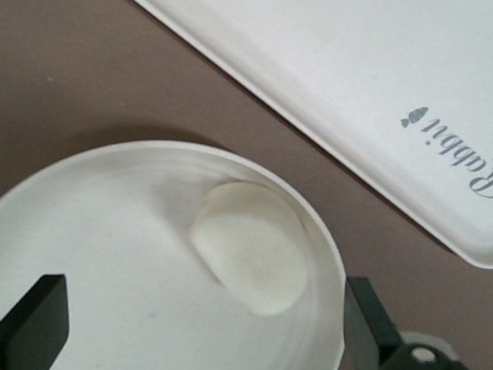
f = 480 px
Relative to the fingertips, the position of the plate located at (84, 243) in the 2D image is higher.
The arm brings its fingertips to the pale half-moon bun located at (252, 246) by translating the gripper 1 inch to the right, 0 inches up and 2 inches forward.
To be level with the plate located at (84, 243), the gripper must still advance 3 inches.
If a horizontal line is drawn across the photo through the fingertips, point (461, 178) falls above it.
